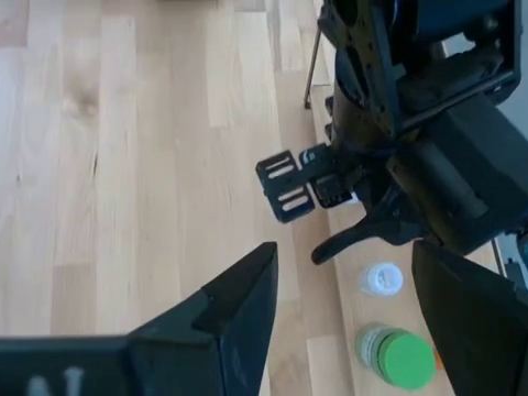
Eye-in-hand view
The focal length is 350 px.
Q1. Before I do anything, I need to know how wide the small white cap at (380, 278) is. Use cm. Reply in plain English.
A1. Side to side, the width of the small white cap at (380, 278) is about 4.1 cm.

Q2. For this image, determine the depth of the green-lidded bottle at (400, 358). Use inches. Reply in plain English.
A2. The camera is separated from the green-lidded bottle at (400, 358) by 11.8 in.

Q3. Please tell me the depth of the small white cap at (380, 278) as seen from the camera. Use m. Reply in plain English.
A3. The camera is separated from the small white cap at (380, 278) by 0.357 m.

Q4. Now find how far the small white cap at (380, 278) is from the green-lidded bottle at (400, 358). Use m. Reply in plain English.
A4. The green-lidded bottle at (400, 358) and the small white cap at (380, 278) are 0.079 m apart.

